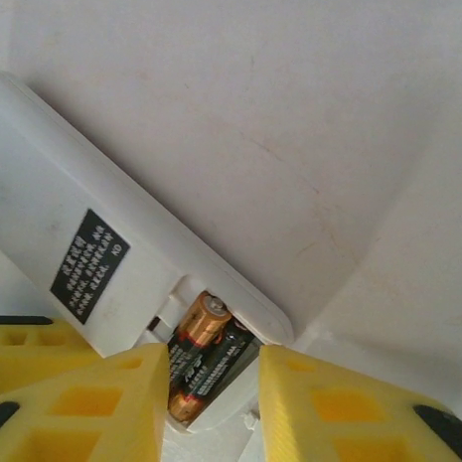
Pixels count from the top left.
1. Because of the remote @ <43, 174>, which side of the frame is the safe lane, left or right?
right
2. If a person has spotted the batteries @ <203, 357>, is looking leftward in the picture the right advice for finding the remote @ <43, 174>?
yes
